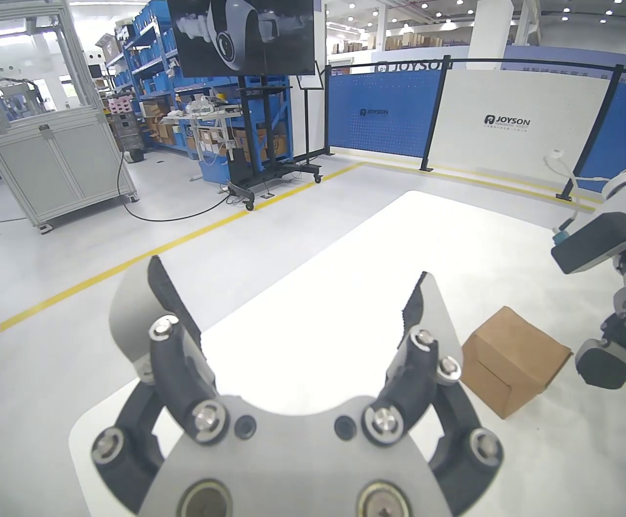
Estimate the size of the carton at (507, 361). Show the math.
Real size ≈ 10.8 cm
Edges: (477, 396), (537, 328)
Size in pixels = √((537 - 477)² + (396 - 328)²) = 91 px
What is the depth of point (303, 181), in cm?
272.5
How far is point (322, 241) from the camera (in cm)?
166.4
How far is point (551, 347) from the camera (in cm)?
24.1
